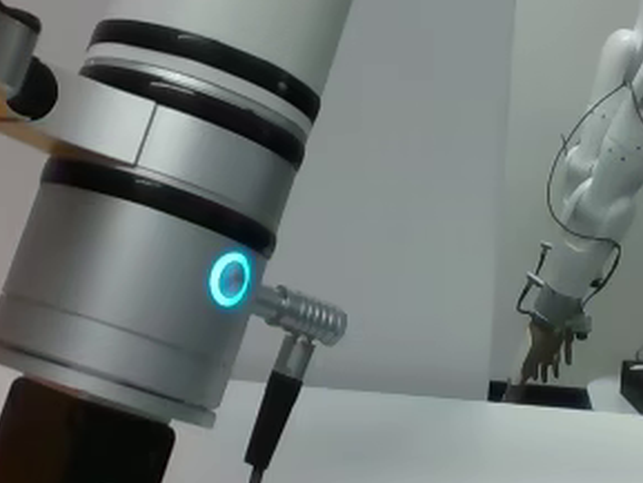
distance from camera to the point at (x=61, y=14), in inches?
Approximately 30.2 in.
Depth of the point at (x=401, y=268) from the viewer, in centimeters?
77.8 cm, roughly.
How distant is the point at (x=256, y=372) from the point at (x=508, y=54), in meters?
Close to 0.237 m.
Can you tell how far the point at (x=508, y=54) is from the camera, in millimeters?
About 736 mm.
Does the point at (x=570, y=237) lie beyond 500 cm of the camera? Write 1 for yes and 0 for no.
0
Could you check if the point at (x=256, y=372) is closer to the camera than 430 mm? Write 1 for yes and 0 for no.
0
